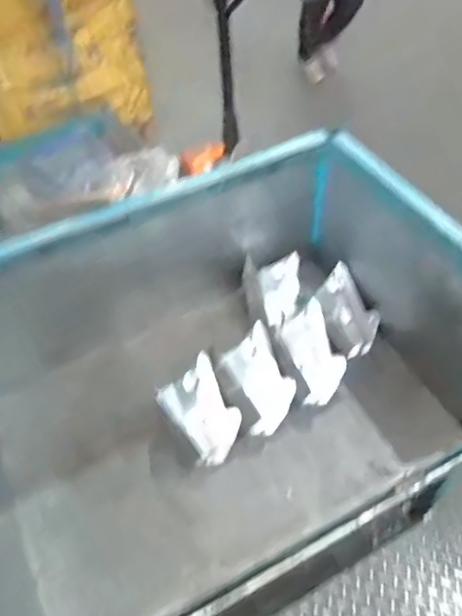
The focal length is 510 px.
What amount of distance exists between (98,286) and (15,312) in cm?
18.9

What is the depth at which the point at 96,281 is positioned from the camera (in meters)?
1.170

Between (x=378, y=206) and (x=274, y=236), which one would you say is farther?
(x=274, y=236)

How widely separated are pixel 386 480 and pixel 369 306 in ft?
1.345

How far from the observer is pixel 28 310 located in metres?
1.092

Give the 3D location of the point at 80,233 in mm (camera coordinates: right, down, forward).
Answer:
(-329, -161, 1136)

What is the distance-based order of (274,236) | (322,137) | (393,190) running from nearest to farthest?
(393,190) → (322,137) → (274,236)

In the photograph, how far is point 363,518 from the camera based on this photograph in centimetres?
100.2

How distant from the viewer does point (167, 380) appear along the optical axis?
1233 mm

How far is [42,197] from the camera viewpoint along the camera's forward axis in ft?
7.789

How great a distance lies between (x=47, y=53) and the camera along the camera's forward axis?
2.433 meters

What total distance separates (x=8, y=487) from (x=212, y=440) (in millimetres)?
414

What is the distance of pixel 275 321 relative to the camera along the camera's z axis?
1240mm

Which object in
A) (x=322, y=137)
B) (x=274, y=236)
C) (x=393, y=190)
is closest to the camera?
(x=393, y=190)

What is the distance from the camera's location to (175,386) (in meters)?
1.089

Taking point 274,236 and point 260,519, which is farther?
point 274,236

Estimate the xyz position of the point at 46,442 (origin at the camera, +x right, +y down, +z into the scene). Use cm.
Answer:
(-39.1, 28.5, 108.0)

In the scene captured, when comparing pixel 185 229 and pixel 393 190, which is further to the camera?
pixel 185 229

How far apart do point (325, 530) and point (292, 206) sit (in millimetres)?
731

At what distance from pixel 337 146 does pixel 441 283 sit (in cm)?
36.2

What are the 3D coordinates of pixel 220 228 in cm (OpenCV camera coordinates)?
(-2.5, -18.9, 124.3)

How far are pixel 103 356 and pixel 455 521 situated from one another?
975 millimetres

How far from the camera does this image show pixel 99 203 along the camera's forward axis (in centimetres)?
227.0
